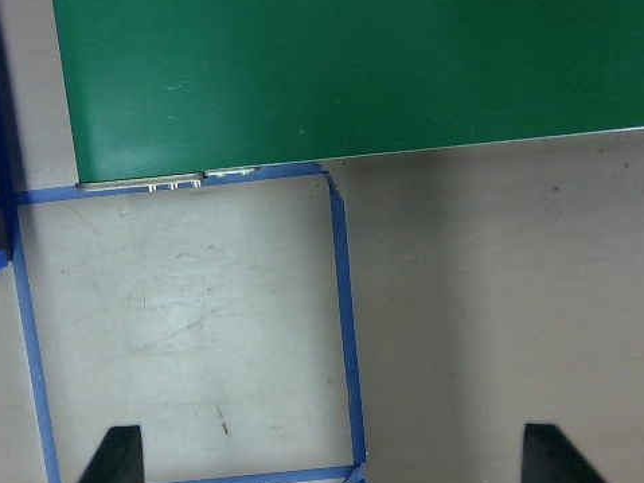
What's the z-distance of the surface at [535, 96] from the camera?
38.2 cm
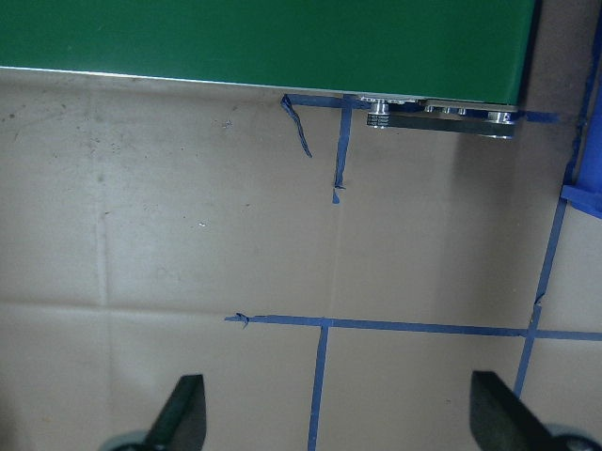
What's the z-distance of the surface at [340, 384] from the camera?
51.5 cm
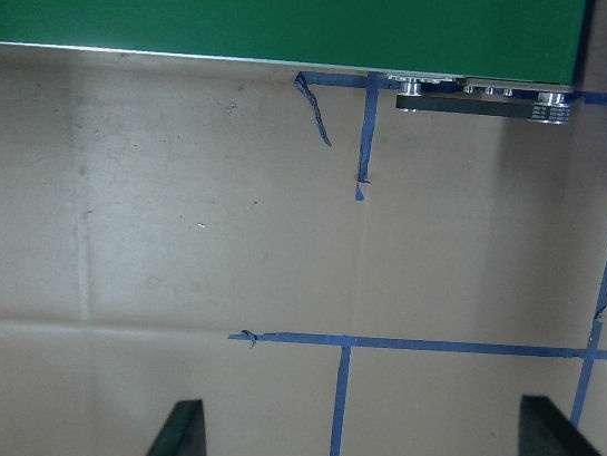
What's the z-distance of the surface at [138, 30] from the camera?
35.6 cm
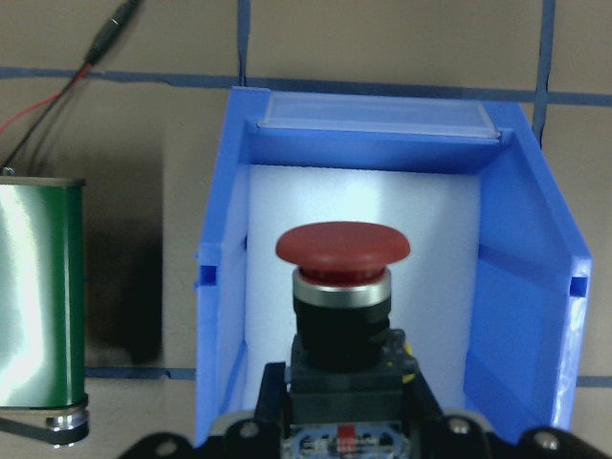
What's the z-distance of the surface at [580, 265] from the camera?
22.9 cm
